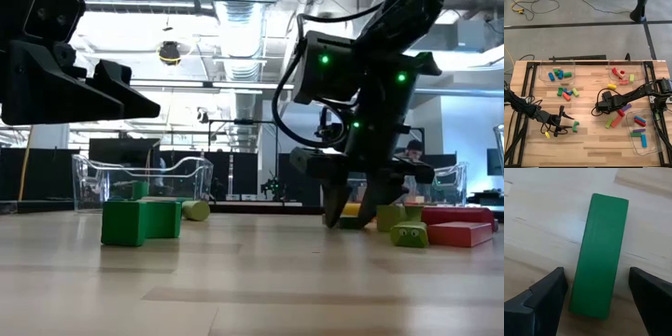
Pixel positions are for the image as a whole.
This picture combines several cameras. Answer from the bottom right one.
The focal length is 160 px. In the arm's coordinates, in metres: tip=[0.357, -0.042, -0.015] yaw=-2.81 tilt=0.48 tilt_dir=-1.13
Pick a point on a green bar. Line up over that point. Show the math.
Green bar: at (600, 258)
Spot straight below the gripper: (600, 274)
Error right in the picture: about -0.001 m
Error up in the picture: about 0.010 m
Picture right, in the arm's axes = (cos(yaw), sin(yaw)) = (cos(-2.81), sin(-2.81)) = (-0.946, -0.326)
Picture up, in the arm's axes = (-sin(yaw), cos(yaw)) = (0.326, -0.946)
Move = error right * picture right + error up * picture up = -0.001 * (-0.946, -0.326) + 0.010 * (0.326, -0.946) = (0.004, -0.009) m
Target = tip + move = (0.357, -0.042) + (0.004, -0.009) = (0.361, -0.051) m
Length of the move = sqrt(0.004^2 + (-0.009)^2) = 0.010 m
Lined up before moving (within 0.02 m)? 0.010 < 0.02, so yes
